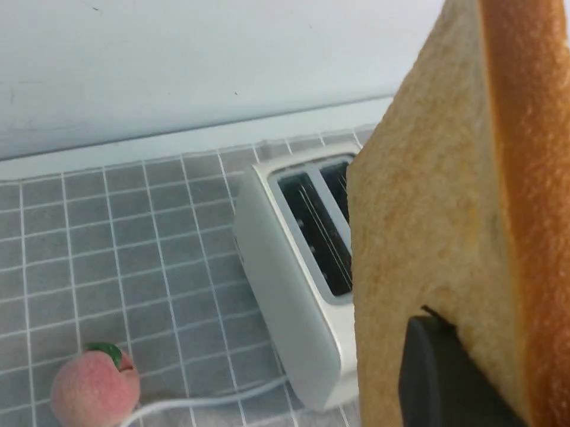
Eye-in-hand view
The depth of the peach located at <95, 388> is 45.0 centimeters.
The bread machine located at <285, 297> appears at a camera distance of 45.8 centimeters.
The spot at <227, 152> has a depth from the camera of 69.8 centimeters.
Of the spot at <160, 167> and the spot at <510, 64>, the camera is farther from the spot at <160, 167>.
Checking the spot at <65, 357> against the spot at <384, 232>, the farther from the camera turns out to be the spot at <65, 357>.
The spot at <238, 212> lies at roughly 53.5 centimeters from the camera.
